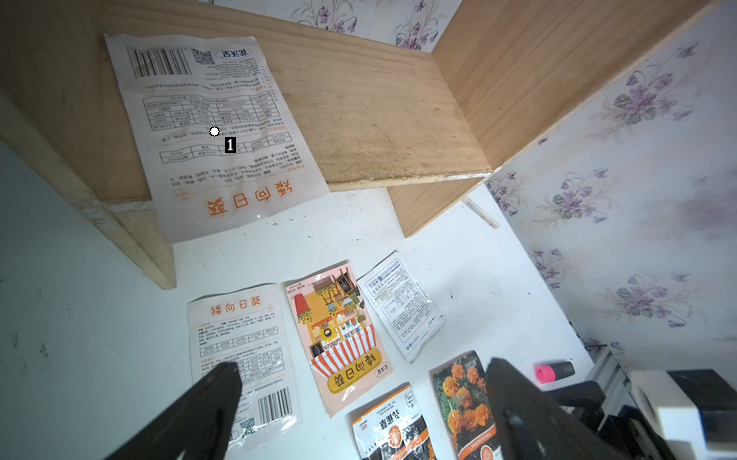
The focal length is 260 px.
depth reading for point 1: 0.196 m
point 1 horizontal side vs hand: left
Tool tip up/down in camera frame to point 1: up
